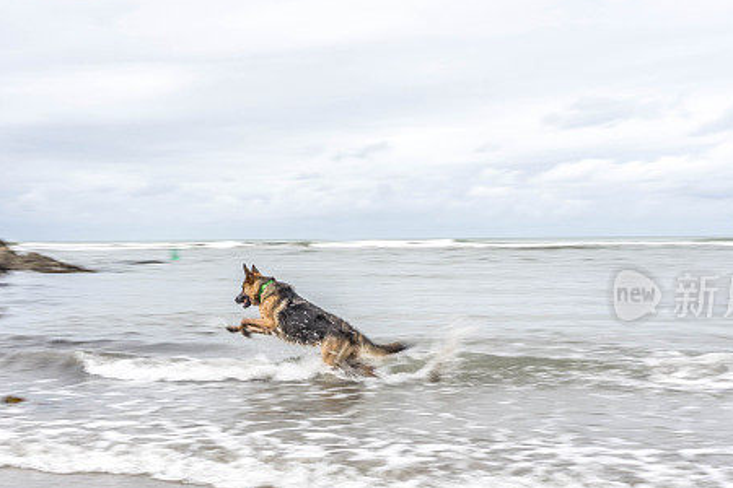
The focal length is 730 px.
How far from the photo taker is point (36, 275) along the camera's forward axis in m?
32.4

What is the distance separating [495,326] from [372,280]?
55.5 feet

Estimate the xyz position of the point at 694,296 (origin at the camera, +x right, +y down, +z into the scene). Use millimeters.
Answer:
(9837, 1651, 22524)

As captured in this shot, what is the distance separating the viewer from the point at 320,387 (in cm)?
929

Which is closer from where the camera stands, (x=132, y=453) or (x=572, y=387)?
(x=132, y=453)

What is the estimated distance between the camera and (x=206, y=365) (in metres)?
10.4

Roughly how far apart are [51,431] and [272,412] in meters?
2.23

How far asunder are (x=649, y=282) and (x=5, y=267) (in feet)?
91.2

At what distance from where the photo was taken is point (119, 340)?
12.8m

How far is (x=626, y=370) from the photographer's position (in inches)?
393

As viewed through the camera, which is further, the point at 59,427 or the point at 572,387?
the point at 572,387

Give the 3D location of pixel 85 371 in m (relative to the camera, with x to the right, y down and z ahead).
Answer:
(-3.94, 1.80, 9.88)

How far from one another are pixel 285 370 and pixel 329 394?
1621 mm

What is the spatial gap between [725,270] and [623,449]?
32882 mm

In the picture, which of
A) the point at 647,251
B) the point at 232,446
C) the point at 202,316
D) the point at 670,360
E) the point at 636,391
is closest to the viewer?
the point at 232,446

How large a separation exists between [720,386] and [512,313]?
855 centimetres

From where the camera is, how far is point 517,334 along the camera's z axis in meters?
13.7

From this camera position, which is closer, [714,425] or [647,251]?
[714,425]

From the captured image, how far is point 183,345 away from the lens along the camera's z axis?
12.3 metres

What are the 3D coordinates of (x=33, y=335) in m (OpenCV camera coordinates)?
(-6.16, 1.71, 13.03)

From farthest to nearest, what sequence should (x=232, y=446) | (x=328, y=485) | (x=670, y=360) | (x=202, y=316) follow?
(x=202, y=316) > (x=670, y=360) > (x=232, y=446) > (x=328, y=485)

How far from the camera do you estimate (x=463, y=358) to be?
11.0 meters

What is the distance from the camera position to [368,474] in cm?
539
